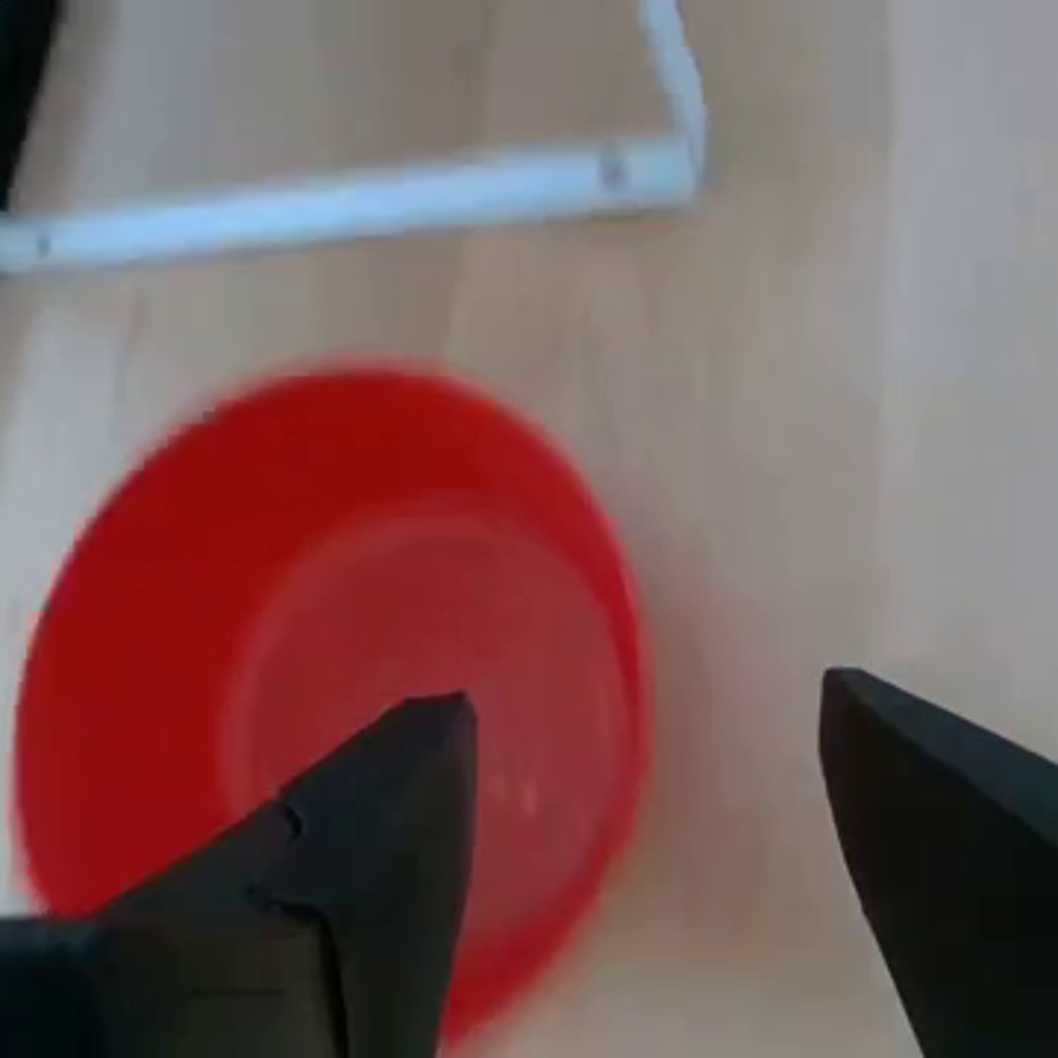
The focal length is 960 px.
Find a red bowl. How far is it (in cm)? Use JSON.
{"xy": [351, 556], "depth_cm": 19.9}
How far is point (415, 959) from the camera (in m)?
0.080
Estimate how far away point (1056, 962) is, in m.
0.064
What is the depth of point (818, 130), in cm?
18.8
